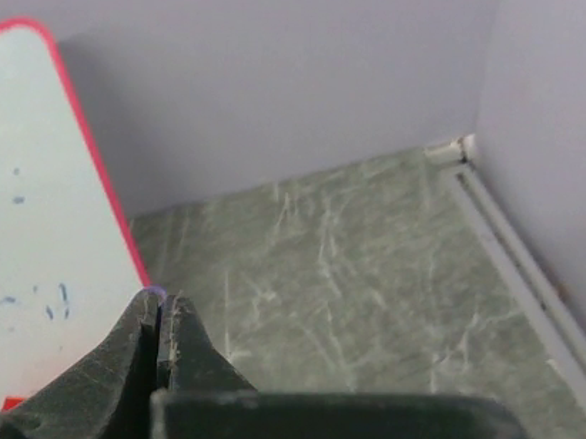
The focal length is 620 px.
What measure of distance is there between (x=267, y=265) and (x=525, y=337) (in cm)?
23.2

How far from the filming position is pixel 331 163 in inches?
27.29

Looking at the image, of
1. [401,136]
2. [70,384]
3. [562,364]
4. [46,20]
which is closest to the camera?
[70,384]

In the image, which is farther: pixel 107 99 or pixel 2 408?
pixel 107 99

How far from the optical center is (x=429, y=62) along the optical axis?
62.9cm

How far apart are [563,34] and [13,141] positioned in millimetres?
435

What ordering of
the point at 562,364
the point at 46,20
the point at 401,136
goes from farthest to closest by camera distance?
the point at 401,136, the point at 562,364, the point at 46,20

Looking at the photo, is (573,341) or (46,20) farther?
(573,341)

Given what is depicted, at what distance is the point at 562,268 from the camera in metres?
0.606

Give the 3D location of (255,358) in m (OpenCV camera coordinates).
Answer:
(-0.034, 0.123, 0.549)

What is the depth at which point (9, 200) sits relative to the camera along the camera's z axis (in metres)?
0.459

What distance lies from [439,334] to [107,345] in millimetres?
484

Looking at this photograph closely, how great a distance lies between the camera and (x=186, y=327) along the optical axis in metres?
0.115

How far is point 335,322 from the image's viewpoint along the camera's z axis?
0.568 m

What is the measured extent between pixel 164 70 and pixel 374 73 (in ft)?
0.671

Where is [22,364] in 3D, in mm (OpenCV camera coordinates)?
(-223, 120, 479)

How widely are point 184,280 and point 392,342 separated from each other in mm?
205

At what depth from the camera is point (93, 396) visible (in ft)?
0.264

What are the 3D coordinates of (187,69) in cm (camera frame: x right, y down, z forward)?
(-9.7, -13.7, 55.9)

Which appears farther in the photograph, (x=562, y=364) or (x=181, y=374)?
(x=562, y=364)

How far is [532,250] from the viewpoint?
650 millimetres

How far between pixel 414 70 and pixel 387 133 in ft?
0.253

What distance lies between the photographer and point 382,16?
22.76 inches
